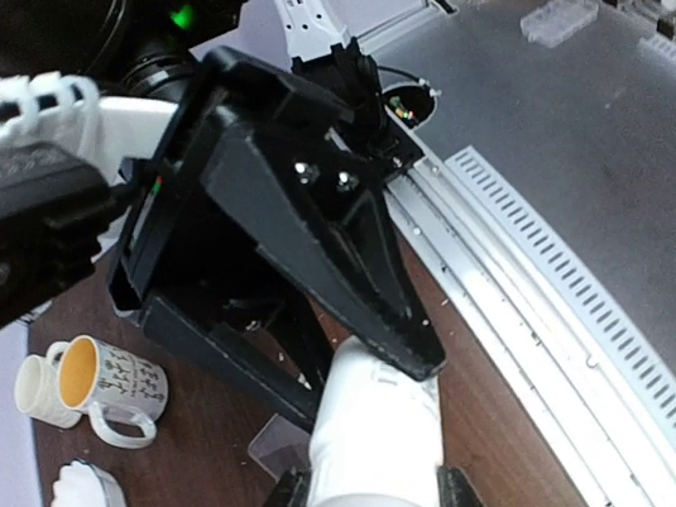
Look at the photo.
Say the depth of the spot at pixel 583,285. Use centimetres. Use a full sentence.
The camera is separated from the spot at pixel 583,285 by 35.7 cm.
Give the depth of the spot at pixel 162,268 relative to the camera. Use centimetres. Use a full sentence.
The camera sees the spot at pixel 162,268 at a depth of 12.6 cm.
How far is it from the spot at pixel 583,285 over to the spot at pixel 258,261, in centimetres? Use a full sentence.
The actual distance between the spot at pixel 583,285 and the spot at pixel 258,261 is close to 33.0 cm.
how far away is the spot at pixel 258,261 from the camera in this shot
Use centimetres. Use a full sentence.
The spot at pixel 258,261 is at a depth of 15.8 cm.
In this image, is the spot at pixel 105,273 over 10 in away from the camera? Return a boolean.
True
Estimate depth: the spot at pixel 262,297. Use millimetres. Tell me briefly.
The spot at pixel 262,297 sits 152 mm from the camera.
